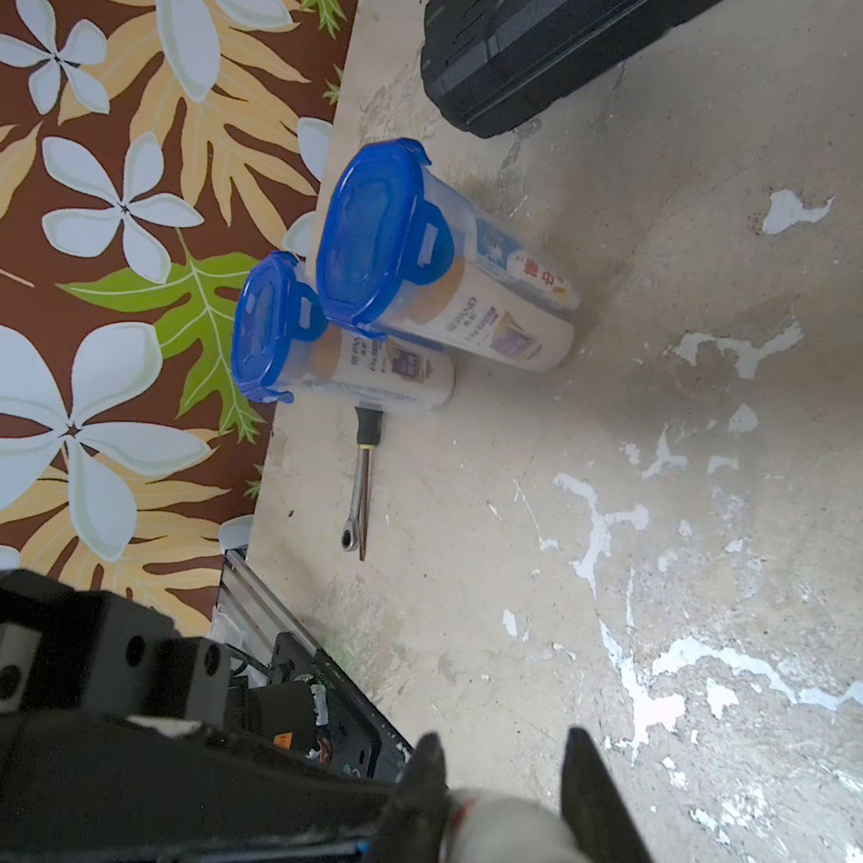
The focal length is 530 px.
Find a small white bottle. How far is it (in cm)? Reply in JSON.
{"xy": [504, 831], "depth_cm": 7.2}
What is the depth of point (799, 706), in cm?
23.6
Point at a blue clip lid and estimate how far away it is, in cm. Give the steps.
Position in the image: (279, 314)
Edge pixels: (243, 393), (299, 276)
Apparent span = sqrt((299 - 243)^2 + (393 - 276)^2) = 130 px
Real span: about 8.1 cm
Distance = focal length * real span / apparent span = 530 * 8.1 / 130 = 33.0 cm
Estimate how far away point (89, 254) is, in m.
0.560
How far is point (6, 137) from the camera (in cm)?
50.1
